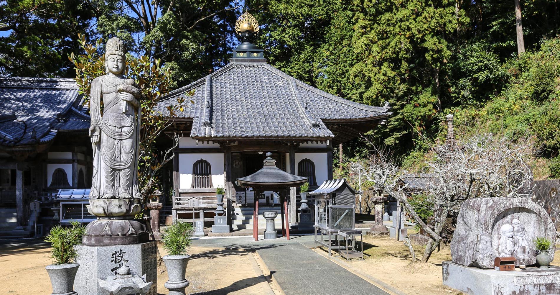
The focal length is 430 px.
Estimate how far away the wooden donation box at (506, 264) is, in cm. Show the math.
Opposite edges: (493, 264), (514, 263)
Physical span: about 32.3 cm
Span in pixels = sqrt((514 - 493)^2 + (264 - 263)^2) = 21 px
Distance = focal length * physical span / span in pixels = 430 * 32.3 / 21 = 661.4 cm
